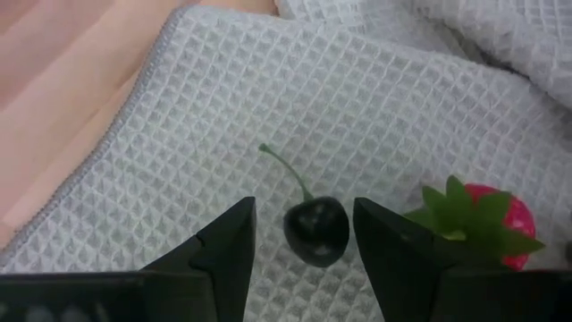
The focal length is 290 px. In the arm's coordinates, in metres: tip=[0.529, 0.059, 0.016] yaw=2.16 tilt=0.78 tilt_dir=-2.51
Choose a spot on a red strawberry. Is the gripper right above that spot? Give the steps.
Red strawberry: at (487, 223)
Where the gripper would land: (312, 208)
Offset right in the image ≈ 0.057 m
Offset up in the image ≈ -0.008 m
Image right, in the arm's axes = (cos(yaw), sin(yaw)) = (cos(2.16), sin(2.16)) = (-0.556, 0.831)
Image up, in the arm's axes = (-sin(yaw), cos(yaw)) = (-0.831, -0.556)
Move = offset right × image right + offset up × image up = 0.057 × (-0.556, 0.831) + (-0.008) × (-0.831, -0.556) = (-0.025, 0.052) m
Target = tip + move = (0.529, 0.059) + (-0.025, 0.052) = (0.504, 0.111) m
Length of the move = √((-0.025)² + 0.052²) = 0.058 m
Lined up (within 0.02 m)? 0.058 ≥ 0.02, so no
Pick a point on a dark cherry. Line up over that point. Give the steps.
Dark cherry: at (316, 230)
Where the gripper would land: (312, 208)
Offset right in the image ≈ 0.002 m
Offset up in the image ≈ -0.008 m
Image right, in the arm's axes = (cos(yaw), sin(yaw)) = (cos(2.16), sin(2.16)) = (-0.556, 0.831)
Image up, in the arm's axes = (-sin(yaw), cos(yaw)) = (-0.831, -0.556)
Move = offset right × image right + offset up × image up = 0.002 × (-0.556, 0.831) + (-0.008) × (-0.831, -0.556) = (0.006, 0.006) m
Target = tip + move = (0.529, 0.059) + (0.006, 0.006) = (0.535, 0.065) m
Length of the move = √(0.006² + 0.006²) = 0.008 m
Lined up before the move (within 0.02 m)? 0.008 < 0.02, so yes
